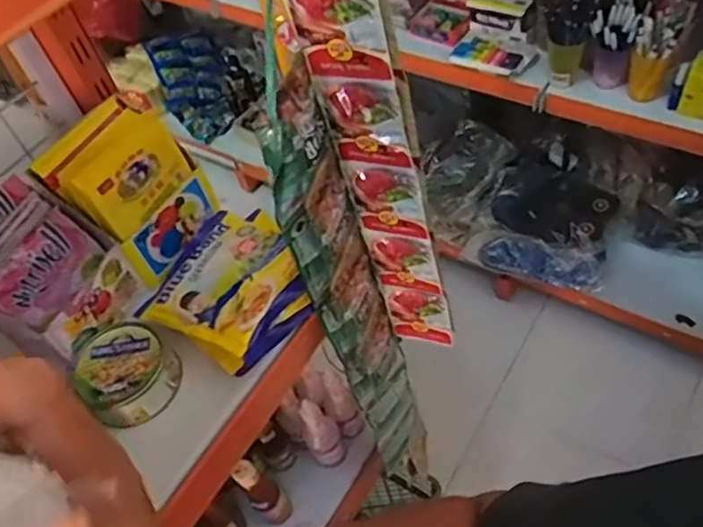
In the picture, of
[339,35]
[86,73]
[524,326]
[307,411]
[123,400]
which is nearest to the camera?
[339,35]

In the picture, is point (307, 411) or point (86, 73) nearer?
point (86, 73)

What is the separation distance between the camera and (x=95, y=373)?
0.541 m

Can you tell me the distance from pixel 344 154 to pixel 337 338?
191 mm

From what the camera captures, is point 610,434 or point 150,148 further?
point 610,434

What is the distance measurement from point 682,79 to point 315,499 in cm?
91.3

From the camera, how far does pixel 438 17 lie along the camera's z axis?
127.6cm

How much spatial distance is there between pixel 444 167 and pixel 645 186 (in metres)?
0.457

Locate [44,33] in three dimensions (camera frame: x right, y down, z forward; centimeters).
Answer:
(-28.3, -21.4, 61.4)

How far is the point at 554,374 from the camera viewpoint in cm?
157.0

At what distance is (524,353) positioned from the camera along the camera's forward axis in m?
1.578

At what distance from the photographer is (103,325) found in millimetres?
586

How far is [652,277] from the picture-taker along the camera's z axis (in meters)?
1.416

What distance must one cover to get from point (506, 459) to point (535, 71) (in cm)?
101.2

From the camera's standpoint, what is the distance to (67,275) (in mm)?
570

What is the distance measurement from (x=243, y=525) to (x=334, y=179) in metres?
0.530

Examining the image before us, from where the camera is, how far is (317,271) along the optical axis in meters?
0.556

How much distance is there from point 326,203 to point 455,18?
897 mm

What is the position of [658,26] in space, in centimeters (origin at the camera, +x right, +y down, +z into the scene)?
(52.5, -40.7, 105.8)

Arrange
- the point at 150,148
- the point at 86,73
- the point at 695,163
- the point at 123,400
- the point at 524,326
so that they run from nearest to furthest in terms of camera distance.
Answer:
the point at 123,400
the point at 150,148
the point at 86,73
the point at 695,163
the point at 524,326

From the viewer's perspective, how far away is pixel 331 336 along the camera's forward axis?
613 millimetres

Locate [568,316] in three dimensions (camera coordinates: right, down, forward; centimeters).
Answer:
(51.1, 12.6, 147.4)
